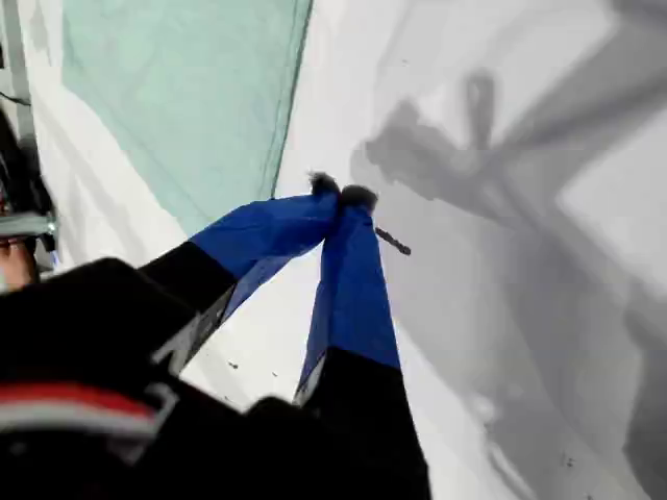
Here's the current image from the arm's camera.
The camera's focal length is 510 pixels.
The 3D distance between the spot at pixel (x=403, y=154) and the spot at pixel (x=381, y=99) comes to 2.1 cm.
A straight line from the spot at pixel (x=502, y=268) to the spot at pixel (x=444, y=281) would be 2.3 cm long.
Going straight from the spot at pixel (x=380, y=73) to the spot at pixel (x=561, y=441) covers 13.2 cm.
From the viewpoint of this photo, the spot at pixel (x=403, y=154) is 17.7 cm away.
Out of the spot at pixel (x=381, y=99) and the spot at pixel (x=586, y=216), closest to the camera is the spot at pixel (x=586, y=216).
